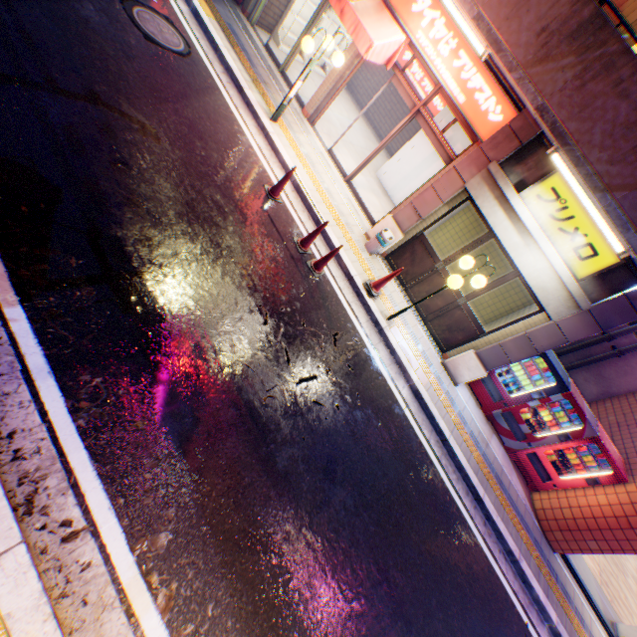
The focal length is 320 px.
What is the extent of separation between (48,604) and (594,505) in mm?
9835

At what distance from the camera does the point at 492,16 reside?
5.46 m

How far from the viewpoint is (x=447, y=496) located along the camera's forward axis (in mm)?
6336

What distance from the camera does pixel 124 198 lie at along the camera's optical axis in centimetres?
450

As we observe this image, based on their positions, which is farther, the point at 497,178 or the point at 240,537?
the point at 497,178

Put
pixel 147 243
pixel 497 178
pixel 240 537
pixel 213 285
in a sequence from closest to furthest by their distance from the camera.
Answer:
1. pixel 240 537
2. pixel 147 243
3. pixel 213 285
4. pixel 497 178

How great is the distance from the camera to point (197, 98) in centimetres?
680

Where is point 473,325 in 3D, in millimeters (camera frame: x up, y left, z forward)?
(-184, -3817, 7855)

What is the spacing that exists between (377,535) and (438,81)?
9.02 m

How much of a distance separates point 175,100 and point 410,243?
6063 millimetres

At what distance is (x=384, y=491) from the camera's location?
5.28 meters

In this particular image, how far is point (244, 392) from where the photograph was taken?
172 inches

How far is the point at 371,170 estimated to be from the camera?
1172 cm

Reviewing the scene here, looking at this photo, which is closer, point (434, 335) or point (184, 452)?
point (184, 452)

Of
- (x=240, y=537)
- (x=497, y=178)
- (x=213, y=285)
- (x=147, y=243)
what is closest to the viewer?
(x=240, y=537)

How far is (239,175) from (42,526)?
611 cm

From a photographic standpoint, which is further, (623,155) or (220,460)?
(623,155)

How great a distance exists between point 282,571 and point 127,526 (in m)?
1.82

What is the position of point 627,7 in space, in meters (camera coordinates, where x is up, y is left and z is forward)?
(5.51, -5.48, 5.64)

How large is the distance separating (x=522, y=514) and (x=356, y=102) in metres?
16.3

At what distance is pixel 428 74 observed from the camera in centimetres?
762

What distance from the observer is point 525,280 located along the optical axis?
6820mm

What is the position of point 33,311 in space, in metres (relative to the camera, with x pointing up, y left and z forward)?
(0.08, 2.88, 3.21)
